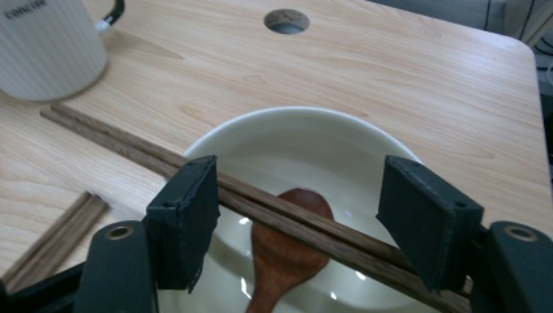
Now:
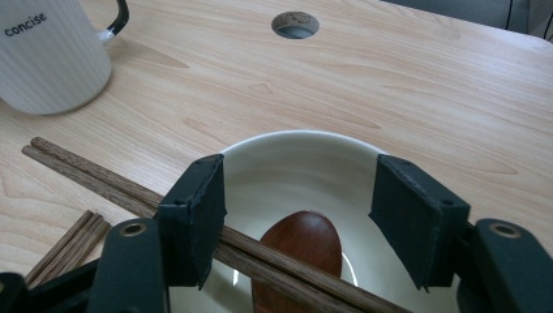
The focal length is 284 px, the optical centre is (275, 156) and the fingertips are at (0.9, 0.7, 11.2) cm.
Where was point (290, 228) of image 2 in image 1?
[286, 204]
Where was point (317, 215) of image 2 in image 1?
[312, 193]
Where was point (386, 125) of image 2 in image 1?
[373, 114]
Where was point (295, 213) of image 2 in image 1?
[290, 190]
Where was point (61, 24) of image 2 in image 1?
[61, 10]
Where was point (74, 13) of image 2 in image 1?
[73, 0]
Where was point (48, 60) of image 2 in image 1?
[47, 46]
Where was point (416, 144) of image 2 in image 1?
[402, 130]
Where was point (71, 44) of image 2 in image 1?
[69, 31]
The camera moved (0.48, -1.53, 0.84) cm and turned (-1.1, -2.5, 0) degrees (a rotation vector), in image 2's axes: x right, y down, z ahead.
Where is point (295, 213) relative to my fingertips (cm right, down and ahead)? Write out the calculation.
In image 1: (290, 190)
Lens distortion: small
With the camera's turn undone = (290, 190) rotated by (1.1, 2.5, 0) degrees = (302, 185)
Shift in y = 185 - 213 = -28 px
Pixels from centre = 185 - 156 = 29 px
Depth = (focal length × move down - pixels from centre × move ahead) / shift = (284 × (-1.53) - 29 × 0.84) / (-28) = (-434.52 - 24.36) / (-28) = -458.88 / (-28) = 16.4 cm
Right of the camera = (x - centre x) × depth / focal length = (295 - 275) × 16.4 / 284 = 1.2 cm
Down from the camera = (y - centre y) × depth / focal length = (213 - 156) × 16.4 / 284 = 3.3 cm
Offset = (right, down, depth) - fingertips = (1.2, 3.3, 16.4) - (0.9, 0.7, 11.2) = (0.3, 2.6, 5.2) cm
Between the fingers? no
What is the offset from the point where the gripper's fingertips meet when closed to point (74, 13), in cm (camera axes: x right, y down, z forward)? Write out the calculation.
In image 1: (73, 0)
Lens distortion: small
With the camera's turn undone = (73, 0) rotated by (1.1, 2.5, 0) degrees = (89, -2)
Shift in x = 89 - 74 = 15 px
Pixels from centre = 89 - 275 = -186 px
Depth = (focal length × move right - pixels from centre × move ahead) / shift = (284 × 0.48 - (-186) × 0.84) / 15 = (136.32 - (-156.24)) / 15 = 292.56 / 15 = 19.5 cm
Right of the camera ≈ -14.0 cm
Down from the camera ≈ -9.9 cm
Offset = (right, down, depth) - fingertips = (-14.0, -9.9, 19.5) - (0.9, 0.7, 11.2) = (-14.9, -10.6, 8.3) cm
Between the fingers? no
